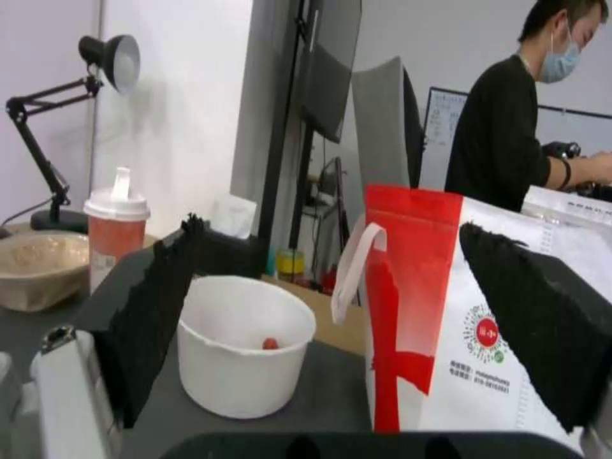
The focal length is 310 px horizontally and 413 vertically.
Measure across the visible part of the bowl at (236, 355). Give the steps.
Actual size ~ 21.7 cm
Edge pixels: (217, 414), (261, 282)
Size in the image = sqrt((261 - 217)**2 + (414 - 282)**2) = 139 px
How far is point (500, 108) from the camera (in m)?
1.07
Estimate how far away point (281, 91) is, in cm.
105.5
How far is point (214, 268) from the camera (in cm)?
84.3
